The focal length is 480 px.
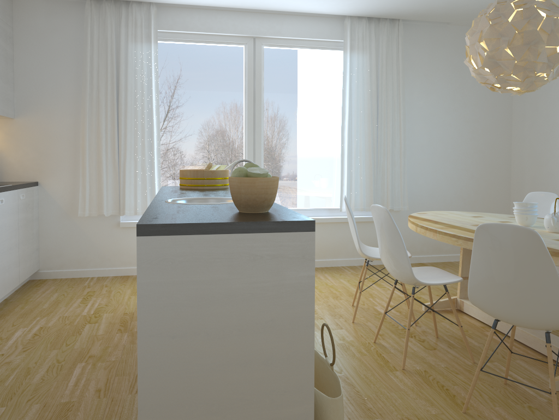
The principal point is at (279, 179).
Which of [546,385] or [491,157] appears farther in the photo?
[491,157]

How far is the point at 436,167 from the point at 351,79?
4.63 ft

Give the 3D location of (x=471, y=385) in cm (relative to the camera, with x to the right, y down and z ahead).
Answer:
(89, 95, 222)

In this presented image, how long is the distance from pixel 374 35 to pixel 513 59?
254 cm

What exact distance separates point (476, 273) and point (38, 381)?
2269mm

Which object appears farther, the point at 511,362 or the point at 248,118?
the point at 248,118

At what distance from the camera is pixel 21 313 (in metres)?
3.65

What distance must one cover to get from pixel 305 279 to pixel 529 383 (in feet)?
5.38

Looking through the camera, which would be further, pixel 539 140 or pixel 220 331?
pixel 539 140

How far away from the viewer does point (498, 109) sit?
5656mm

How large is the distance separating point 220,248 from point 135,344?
1.79 m

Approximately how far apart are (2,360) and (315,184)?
3382 mm

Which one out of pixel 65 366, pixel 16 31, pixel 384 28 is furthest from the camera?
pixel 384 28

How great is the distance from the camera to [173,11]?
4871 millimetres

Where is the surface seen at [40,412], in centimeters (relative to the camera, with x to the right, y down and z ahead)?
(-110, 107, 222)

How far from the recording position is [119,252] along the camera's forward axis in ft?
15.9

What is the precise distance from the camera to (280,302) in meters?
1.67

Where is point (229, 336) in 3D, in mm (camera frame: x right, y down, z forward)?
(-171, 530, 1638)

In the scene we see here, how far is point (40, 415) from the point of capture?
219cm

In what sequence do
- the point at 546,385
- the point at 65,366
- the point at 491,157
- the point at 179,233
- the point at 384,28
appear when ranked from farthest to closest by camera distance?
the point at 491,157 > the point at 384,28 > the point at 65,366 > the point at 546,385 > the point at 179,233

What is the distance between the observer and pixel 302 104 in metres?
5.27

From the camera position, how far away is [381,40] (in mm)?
5268

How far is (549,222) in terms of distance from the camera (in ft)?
9.60
